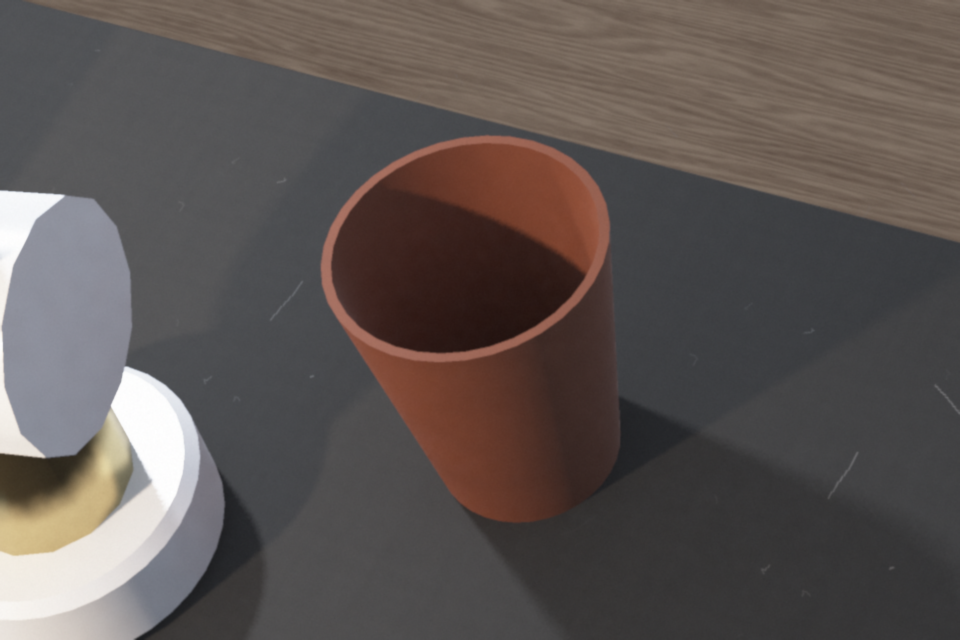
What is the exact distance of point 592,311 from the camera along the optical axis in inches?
25.33

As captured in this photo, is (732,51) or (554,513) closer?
(554,513)

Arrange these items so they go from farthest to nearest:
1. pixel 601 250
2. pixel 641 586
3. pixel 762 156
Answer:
pixel 762 156 > pixel 641 586 > pixel 601 250

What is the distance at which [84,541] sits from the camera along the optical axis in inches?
27.49

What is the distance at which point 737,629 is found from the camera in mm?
672

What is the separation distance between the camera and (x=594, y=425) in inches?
26.99

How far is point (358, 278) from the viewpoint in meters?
0.678

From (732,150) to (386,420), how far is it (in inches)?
52.07

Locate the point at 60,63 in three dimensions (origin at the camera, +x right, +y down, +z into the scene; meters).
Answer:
(-0.168, -0.102, 0.896)

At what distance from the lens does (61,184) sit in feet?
2.797

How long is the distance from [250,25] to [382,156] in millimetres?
1480

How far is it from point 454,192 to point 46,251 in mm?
133

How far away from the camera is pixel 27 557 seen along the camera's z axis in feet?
2.293

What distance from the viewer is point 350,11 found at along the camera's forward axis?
225.6cm

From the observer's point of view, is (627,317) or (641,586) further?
(627,317)

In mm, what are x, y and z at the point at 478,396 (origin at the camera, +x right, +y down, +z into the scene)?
(0, 22, 644)

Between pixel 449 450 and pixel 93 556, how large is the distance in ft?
0.382
